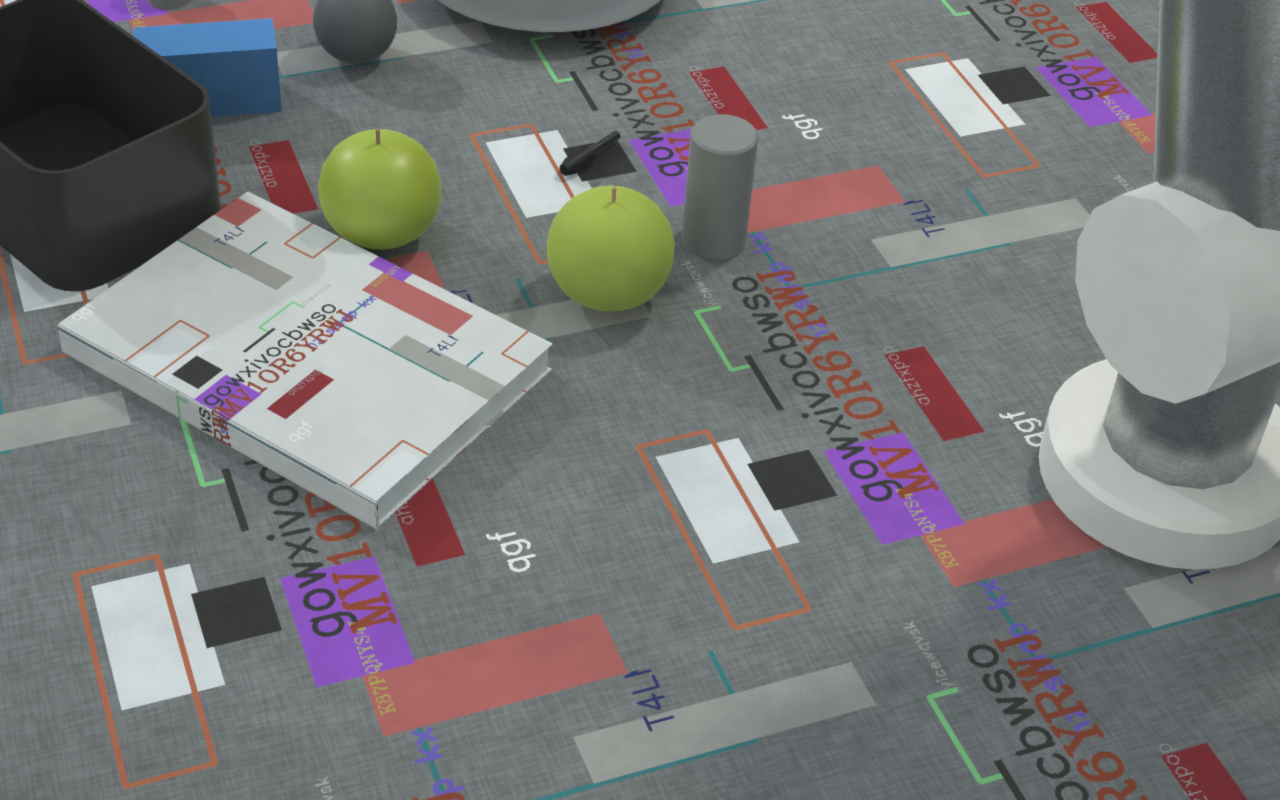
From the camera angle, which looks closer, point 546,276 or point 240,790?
point 240,790

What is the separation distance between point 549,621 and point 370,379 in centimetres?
18.7

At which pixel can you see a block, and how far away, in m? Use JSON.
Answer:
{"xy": [224, 61], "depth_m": 1.300}

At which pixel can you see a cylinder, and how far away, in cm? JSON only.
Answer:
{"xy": [719, 186], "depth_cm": 120.7}

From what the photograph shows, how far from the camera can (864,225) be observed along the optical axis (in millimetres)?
1280

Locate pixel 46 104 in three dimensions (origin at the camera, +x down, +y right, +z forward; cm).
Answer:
(-19.3, -38.7, 131.5)

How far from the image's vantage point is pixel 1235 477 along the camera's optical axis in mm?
1074

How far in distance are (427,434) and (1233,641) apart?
0.44 metres

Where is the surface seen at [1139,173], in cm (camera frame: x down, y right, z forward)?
(-15.0, 33.2, 133.8)

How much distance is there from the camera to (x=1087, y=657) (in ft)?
3.37

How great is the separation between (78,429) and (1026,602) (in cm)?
52.1

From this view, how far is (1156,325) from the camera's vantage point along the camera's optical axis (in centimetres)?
99.7

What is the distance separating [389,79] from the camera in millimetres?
1369

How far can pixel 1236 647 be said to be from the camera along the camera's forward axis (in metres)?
1.04

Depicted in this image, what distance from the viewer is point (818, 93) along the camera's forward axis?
1386mm

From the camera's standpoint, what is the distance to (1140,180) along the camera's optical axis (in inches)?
52.46

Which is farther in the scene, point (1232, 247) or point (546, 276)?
point (546, 276)

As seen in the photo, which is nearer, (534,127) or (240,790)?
(240,790)

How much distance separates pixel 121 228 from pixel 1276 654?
2.259 feet
